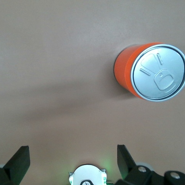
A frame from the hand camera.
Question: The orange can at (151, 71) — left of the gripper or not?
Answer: No

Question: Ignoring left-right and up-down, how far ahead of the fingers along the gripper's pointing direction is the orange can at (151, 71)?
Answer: 26 cm

